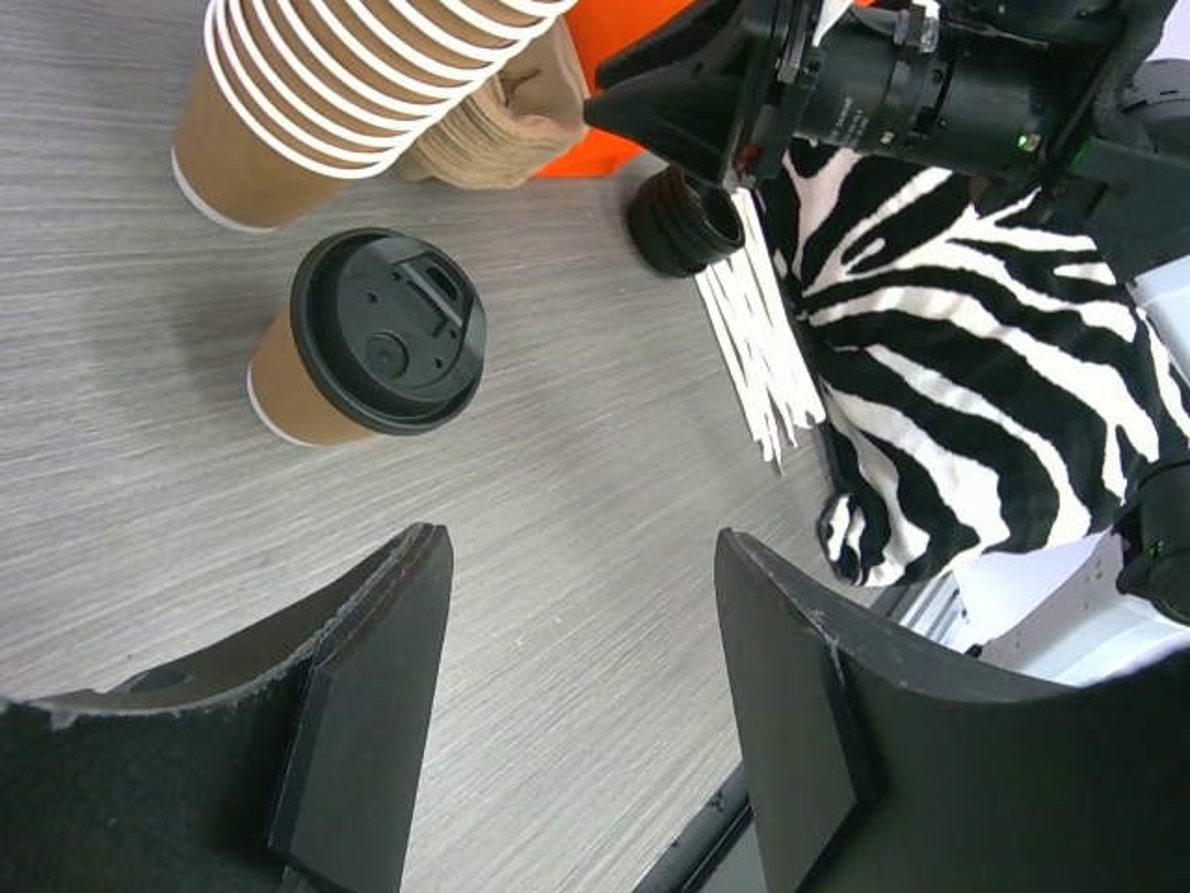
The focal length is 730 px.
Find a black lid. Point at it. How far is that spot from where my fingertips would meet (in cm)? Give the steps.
Where the fingertips would meet: pixel (580, 540), depth: about 14.9 cm
Black lid: pixel (391, 324), depth: about 29.5 cm
Ahead = object depth - fingertip depth = 29.5 - 14.9 = 14.6 cm
Right of the fingertips: about -8.0 cm
Down from the fingertips: about -6.9 cm
Distance = sqrt(ahead^2 + right^2 + down^2) = sqrt(14.6^2 + (-8.0)^2 + (-6.9)^2) = 18.0 cm
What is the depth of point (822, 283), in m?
0.740
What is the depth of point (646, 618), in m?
0.515
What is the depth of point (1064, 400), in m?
0.675
